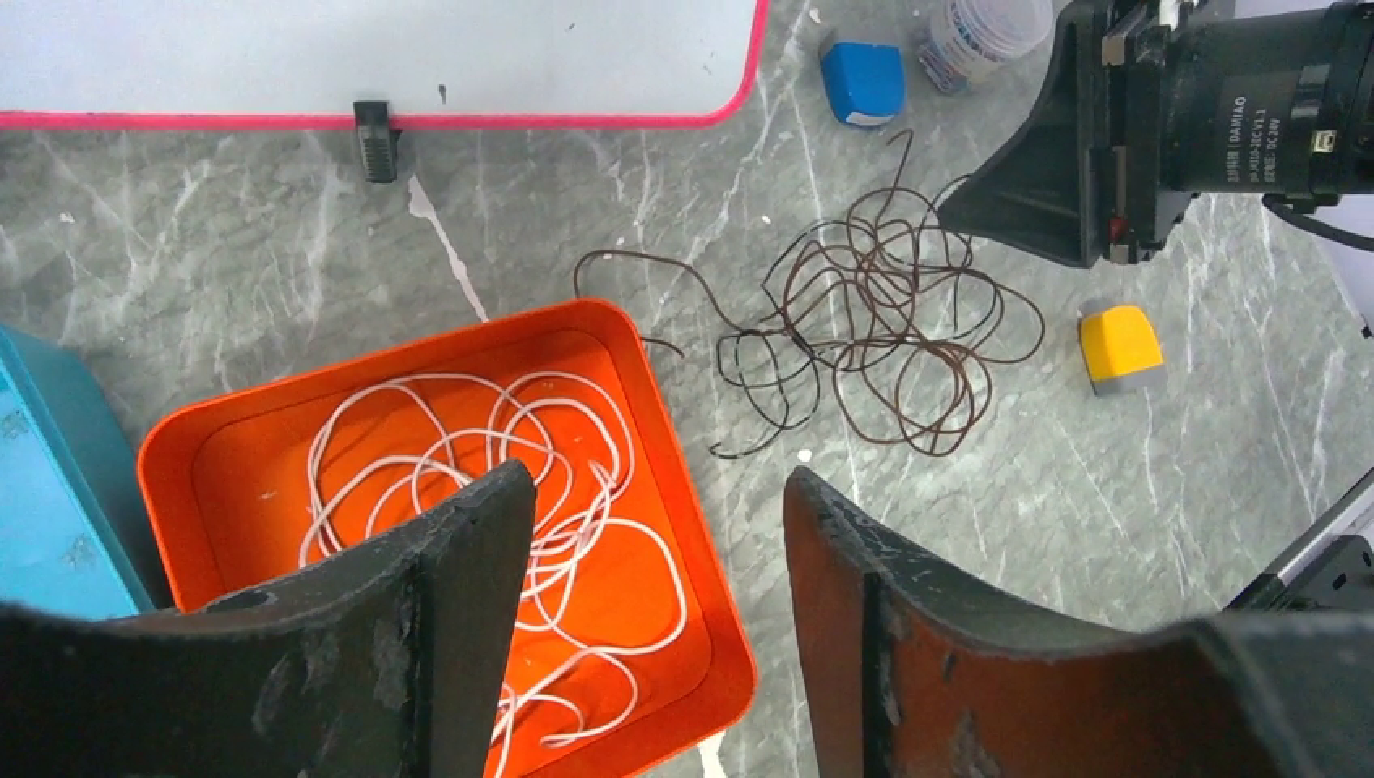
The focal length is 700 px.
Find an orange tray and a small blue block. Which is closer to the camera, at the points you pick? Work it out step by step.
Orange tray: at (226, 503), depth: about 28.2 cm
Small blue block: at (861, 65), depth: about 39.9 cm
Compare the depths: 28.2 < 39.9
Closer to the camera: orange tray
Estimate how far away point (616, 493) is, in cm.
32.7
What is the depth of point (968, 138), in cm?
44.4
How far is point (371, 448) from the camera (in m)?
0.302
